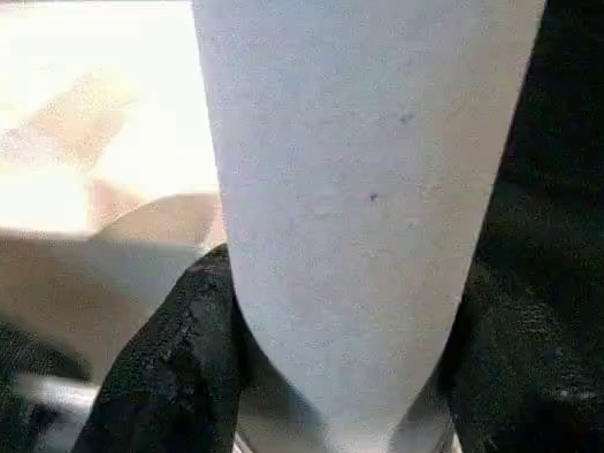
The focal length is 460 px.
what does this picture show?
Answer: a close-up of a pale, rounded, tube-like piece between dark gripper-like parts, with a bright blurry background on the left.
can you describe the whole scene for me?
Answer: a smooth white or pale grey tapered object fills the middle of the view, with a couple of small dark specks on its surface. dark, textured gripper-like parts sit on either side of its lower end. the left background is bright and washed out with tan shadows below, while the right side is mostly black.
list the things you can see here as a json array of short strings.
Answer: ["pale tapered tube-like object", "dark textured gripper parts", "bright blurry background with tan shadows", "dark area on the right"]
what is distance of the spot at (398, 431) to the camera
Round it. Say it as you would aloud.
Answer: Four inches
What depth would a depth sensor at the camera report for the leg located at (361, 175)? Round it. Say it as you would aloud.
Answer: Two inches
